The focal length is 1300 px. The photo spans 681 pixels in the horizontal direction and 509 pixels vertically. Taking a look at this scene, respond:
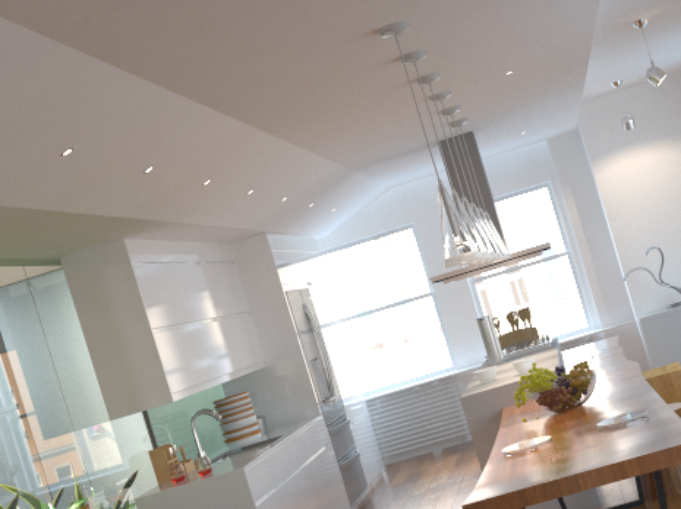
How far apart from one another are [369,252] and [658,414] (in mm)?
7426

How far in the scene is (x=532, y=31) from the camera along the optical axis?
247 inches

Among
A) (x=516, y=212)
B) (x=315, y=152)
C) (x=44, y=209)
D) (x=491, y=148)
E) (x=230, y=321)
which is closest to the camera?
(x=44, y=209)

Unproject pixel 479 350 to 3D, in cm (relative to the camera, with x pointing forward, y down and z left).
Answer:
(1229, 91, -133)

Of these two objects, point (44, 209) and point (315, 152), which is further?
point (315, 152)

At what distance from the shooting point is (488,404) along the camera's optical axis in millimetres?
7424

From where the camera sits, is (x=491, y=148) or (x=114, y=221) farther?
(x=491, y=148)

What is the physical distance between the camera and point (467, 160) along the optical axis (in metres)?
9.66

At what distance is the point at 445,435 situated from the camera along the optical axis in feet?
40.5

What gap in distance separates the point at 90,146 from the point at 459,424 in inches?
297

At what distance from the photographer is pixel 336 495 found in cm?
955

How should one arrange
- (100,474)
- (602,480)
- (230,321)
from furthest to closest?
(230,321) → (100,474) → (602,480)

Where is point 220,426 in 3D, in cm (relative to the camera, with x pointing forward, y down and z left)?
(927, 123, 85)

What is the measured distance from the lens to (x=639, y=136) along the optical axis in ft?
37.8

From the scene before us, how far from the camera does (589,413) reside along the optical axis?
5995 mm

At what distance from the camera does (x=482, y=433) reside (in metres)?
7.43

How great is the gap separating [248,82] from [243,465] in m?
2.78

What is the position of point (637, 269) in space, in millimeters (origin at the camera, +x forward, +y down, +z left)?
(11515, 136, -2665)

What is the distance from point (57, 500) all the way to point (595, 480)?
3.16m

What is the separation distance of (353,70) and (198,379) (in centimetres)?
283

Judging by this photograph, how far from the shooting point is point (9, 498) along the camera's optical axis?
6.07m

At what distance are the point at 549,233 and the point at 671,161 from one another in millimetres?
1418

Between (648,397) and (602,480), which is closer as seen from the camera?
(602,480)
